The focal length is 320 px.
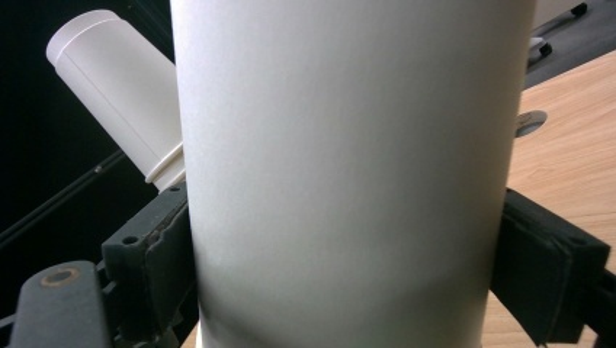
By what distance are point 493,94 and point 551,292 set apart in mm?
43

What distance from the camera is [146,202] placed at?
133.6 centimetres

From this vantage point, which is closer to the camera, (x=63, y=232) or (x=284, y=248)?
(x=284, y=248)

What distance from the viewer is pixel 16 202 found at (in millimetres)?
1038

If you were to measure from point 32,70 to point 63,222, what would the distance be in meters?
0.55

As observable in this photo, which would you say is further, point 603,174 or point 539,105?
point 539,105

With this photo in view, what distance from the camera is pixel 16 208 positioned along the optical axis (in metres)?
1.04

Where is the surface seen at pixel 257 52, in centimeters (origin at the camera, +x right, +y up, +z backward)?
(-0.8, 2.0, -5.1)

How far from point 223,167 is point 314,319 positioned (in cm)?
3.5

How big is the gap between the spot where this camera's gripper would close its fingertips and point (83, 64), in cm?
20.9

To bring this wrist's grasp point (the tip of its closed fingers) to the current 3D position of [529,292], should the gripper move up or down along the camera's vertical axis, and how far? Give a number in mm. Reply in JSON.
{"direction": "down", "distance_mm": 20}

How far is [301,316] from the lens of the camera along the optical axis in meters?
0.06

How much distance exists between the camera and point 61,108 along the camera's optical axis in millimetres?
1156

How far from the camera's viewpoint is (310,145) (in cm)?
5.3

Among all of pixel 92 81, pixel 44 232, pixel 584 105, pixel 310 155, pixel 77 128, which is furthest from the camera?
pixel 77 128

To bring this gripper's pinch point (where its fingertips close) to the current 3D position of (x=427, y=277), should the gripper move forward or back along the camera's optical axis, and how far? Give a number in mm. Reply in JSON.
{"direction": "back", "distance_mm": 51}

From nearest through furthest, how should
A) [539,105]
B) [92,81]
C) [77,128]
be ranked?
1. [92,81]
2. [539,105]
3. [77,128]

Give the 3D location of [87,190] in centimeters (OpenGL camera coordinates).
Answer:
(-83.0, -6.5, -118.6)

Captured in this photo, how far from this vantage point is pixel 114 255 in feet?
0.20

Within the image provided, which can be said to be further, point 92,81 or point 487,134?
point 92,81

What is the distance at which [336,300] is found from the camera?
0.06 metres

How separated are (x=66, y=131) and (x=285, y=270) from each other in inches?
55.99

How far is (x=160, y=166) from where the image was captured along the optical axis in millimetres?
228

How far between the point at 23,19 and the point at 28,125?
0.37 meters

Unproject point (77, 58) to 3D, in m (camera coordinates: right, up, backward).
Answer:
(-0.157, 0.079, -0.215)

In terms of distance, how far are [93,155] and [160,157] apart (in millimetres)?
1225

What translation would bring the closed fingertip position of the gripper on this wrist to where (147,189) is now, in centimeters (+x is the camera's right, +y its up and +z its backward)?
(-69.2, -6.0, -123.2)
